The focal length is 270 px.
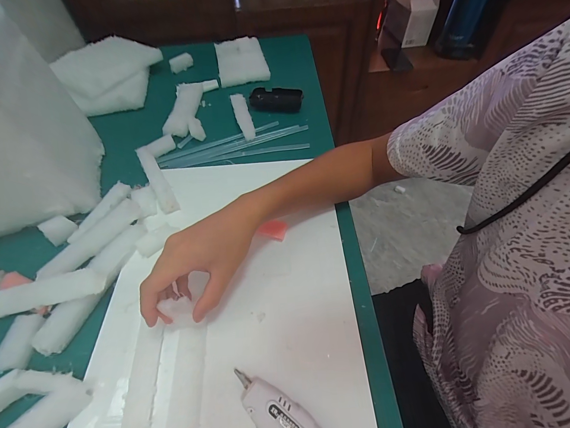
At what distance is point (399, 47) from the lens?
1.081 m

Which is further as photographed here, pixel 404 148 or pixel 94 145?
pixel 94 145

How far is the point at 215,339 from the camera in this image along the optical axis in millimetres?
304

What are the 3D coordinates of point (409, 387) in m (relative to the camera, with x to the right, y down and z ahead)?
(0.208, 0.289, 0.456)

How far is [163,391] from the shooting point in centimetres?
28.1

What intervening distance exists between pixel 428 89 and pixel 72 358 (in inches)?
48.84

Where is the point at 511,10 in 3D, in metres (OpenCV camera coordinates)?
(0.693, -0.622, 0.836)

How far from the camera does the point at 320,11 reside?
813 mm

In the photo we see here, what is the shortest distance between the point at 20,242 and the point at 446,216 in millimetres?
1439

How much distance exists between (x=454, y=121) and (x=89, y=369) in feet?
1.510

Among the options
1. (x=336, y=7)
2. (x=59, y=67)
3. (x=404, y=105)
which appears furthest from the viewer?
(x=404, y=105)

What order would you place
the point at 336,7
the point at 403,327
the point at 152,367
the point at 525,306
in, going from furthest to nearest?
1. the point at 336,7
2. the point at 403,327
3. the point at 152,367
4. the point at 525,306

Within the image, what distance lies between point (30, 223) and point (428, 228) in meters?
1.352

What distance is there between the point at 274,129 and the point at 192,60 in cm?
36.9

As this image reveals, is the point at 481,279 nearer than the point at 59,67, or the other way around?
the point at 481,279

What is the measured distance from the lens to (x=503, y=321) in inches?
9.94

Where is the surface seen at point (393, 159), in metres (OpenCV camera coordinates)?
(0.138, -0.070, 0.348)

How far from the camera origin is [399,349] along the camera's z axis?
19.20 inches

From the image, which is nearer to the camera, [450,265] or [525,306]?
[525,306]

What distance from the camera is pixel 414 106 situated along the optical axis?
3.497 ft

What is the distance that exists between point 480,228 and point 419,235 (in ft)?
3.407

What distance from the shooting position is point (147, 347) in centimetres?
30.1

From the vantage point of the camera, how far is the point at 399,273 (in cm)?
112.4
